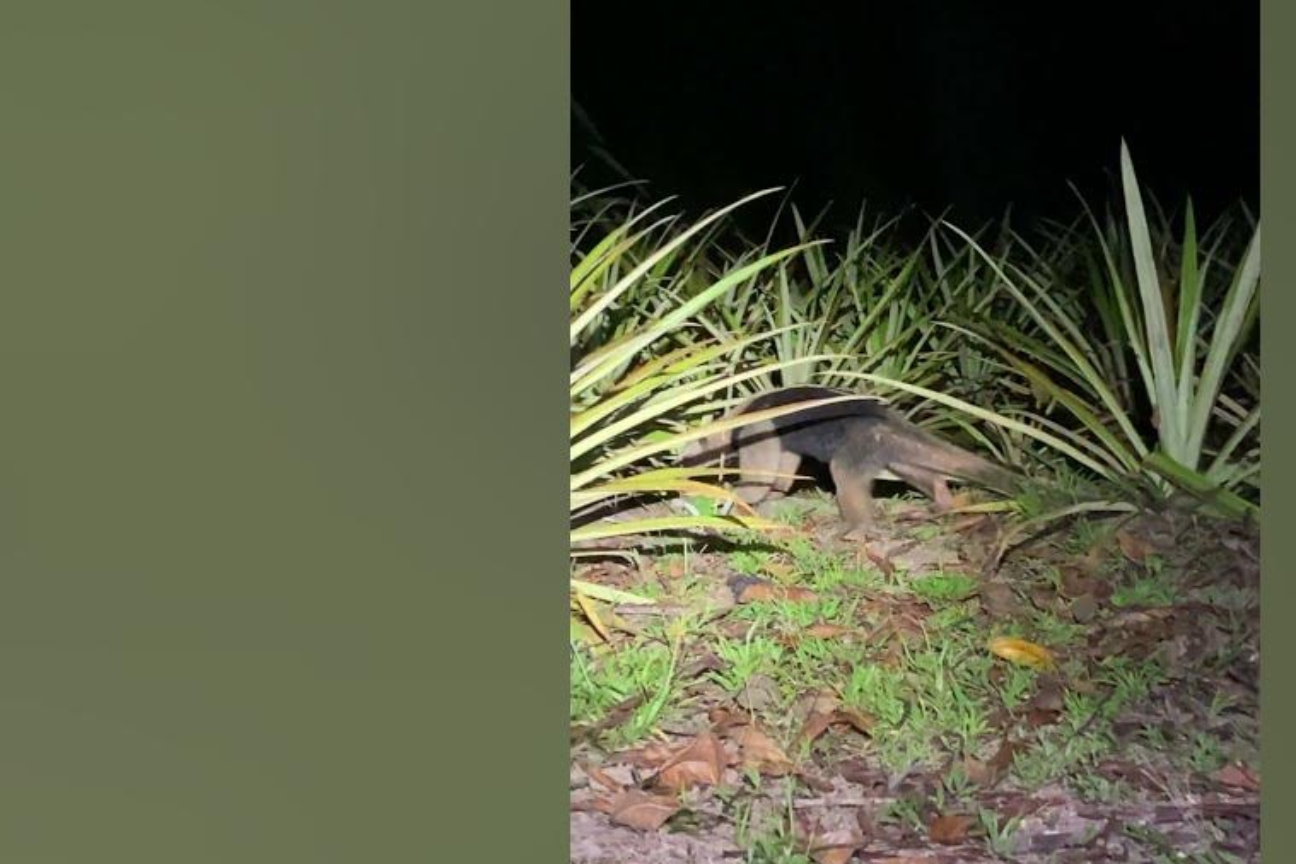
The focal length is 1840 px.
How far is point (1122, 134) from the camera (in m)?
4.706
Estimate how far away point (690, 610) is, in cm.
445.9
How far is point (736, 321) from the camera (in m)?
4.832
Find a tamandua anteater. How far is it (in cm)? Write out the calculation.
Position in the image: (844, 453)
Endpoints: (699, 441), (1011, 473)
Span in the image = √((1011 - 699)² + (473 - 441)²) = 314 px
Physical span ≈ 80.0 cm
Depth = focal length × physical span / span in the image = 1840 × 80.0 / 314 = 468.8 cm
